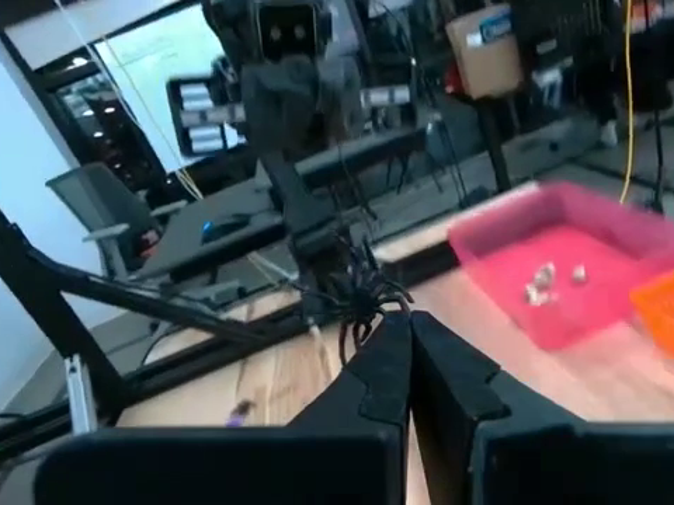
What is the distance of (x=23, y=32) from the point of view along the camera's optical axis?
3053mm

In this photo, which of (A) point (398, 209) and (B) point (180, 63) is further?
(A) point (398, 209)

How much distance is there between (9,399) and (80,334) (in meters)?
2.806

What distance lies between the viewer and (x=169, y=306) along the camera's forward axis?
0.649m

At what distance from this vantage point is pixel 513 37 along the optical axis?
6.739 feet

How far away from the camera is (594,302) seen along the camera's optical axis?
1.405 feet

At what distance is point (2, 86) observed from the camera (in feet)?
9.935

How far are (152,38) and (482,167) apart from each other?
2.425 metres

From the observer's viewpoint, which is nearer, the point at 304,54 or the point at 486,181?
the point at 304,54

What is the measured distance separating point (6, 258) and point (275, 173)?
0.350m

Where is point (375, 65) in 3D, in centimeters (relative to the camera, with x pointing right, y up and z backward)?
(3.1, 14.8, -35.8)

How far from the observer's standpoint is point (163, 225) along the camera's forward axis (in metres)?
3.006

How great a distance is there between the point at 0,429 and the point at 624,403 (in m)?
0.841

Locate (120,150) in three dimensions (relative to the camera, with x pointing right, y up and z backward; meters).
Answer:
(-1.571, 0.741, -3.421)

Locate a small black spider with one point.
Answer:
(360, 298)

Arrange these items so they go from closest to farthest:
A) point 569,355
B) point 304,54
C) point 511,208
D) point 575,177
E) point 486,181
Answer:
1. point 304,54
2. point 569,355
3. point 511,208
4. point 575,177
5. point 486,181

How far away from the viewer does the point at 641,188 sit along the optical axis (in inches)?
91.51

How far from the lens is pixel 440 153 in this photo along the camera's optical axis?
3.621m
